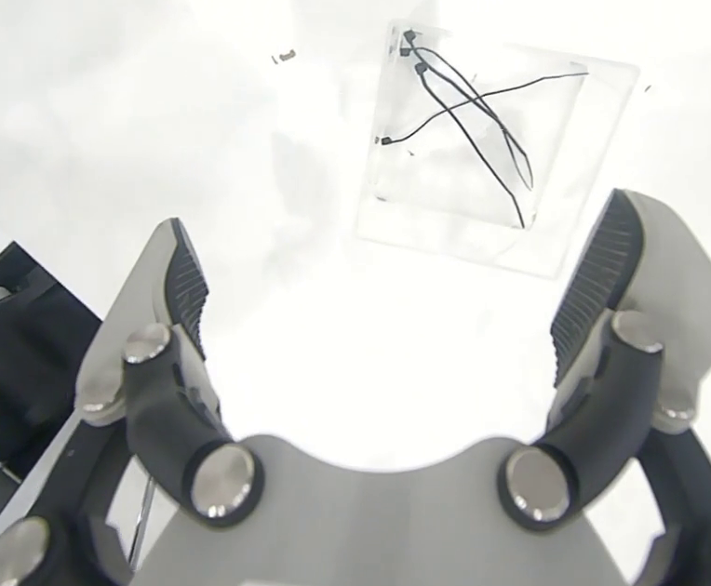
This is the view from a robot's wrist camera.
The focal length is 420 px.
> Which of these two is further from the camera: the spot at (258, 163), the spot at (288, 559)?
spot at (258, 163)
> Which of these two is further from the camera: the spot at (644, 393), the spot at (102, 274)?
spot at (102, 274)
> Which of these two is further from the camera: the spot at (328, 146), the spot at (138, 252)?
spot at (138, 252)
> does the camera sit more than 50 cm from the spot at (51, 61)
No
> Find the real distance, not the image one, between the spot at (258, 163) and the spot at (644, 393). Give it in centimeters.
19.8
